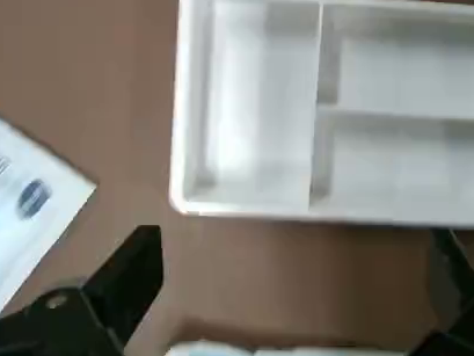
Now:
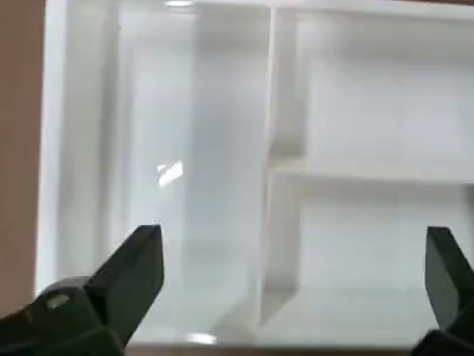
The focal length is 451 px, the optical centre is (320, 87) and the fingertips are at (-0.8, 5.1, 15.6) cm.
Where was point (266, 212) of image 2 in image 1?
[312, 139]
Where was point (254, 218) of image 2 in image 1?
[305, 142]
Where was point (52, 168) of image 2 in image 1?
[183, 116]
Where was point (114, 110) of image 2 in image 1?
[211, 71]
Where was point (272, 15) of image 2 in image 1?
[321, 9]
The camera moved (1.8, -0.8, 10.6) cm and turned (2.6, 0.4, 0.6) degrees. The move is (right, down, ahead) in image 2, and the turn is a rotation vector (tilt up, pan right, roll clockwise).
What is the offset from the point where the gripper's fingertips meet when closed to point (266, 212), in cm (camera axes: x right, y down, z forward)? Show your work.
Match in image 1: (312, 139)
Lens distortion: small
With the camera's turn undone = (312, 139) rotated by (-2.6, -0.4, -0.6) degrees = (309, 160)
Shift in y = 160 - 212 = -52 px
Pixels from centre = 160 - 87 = 73 px
Depth = (focal length * move down - pixels from centre * move ahead) / shift = (451 * (-0.8) - 73 * 10.6) / (-52) = (-360.8 - 773.8) / (-52) = -1134.6 / (-52) = 21.8 cm
Right of the camera = (x - centre x) * depth / focal length = (266 - 320) * 21.8 / 451 = -2.6 cm
Down from the camera = (y - centre y) * depth / focal length = (212 - 87) * 21.8 / 451 = 6.0 cm
From the fingertips = (right, down, depth) - fingertips = (-2.6, 6.0, 21.8) - (-0.8, 5.1, 15.6) = (-1.8, 0.9, 6.2) cm
Between the fingers? no
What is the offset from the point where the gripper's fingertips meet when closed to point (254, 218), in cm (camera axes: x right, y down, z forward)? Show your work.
Match in image 1: (305, 142)
Lens distortion: small
With the camera's turn undone = (305, 142) rotated by (-2.6, -0.4, -0.6) degrees = (302, 163)
Shift in y = 163 - 218 = -55 px
Pixels from centre = 163 - 87 = 76 px
Depth = (focal length * move down - pixels from centre * move ahead) / shift = (451 * (-0.8) - 76 * 10.6) / (-55) = (-360.8 - 805.6) / (-55) = -1166.4 / (-55) = 21.2 cm
Right of the camera = (x - centre x) * depth / focal length = (254 - 320) * 21.2 / 451 = -3.1 cm
Down from the camera = (y - centre y) * depth / focal length = (218 - 87) * 21.2 / 451 = 6.2 cm
From the fingertips = (right, down, depth) - fingertips = (-3.1, 6.2, 21.2) - (-0.8, 5.1, 15.6) = (-2.3, 1.1, 5.6) cm
Between the fingers? no
